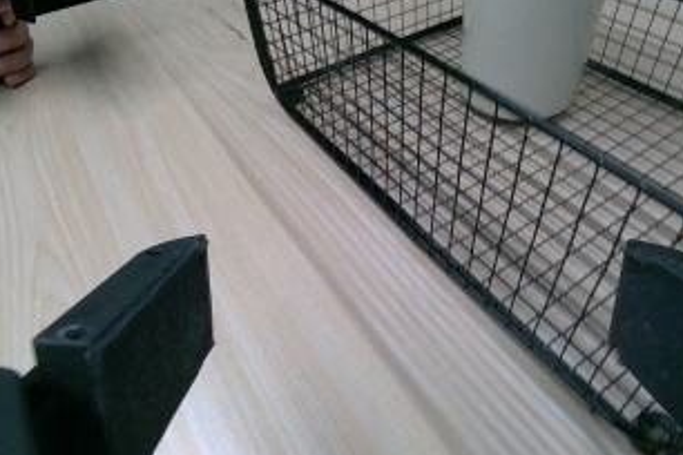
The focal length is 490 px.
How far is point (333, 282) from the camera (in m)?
0.24
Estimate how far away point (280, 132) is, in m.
0.33
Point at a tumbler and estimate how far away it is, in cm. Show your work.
Position in the image: (532, 23)
Endpoints: (462, 31), (593, 37)
Size in the image = √((593 − 462)² + (37 − 31)²) = 131 px
Actual size ≈ 7.5 cm
Distance from the camera = focal length × actual size / size in the image = 490 × 7.5 / 131 = 28.1 cm
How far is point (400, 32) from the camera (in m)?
0.42
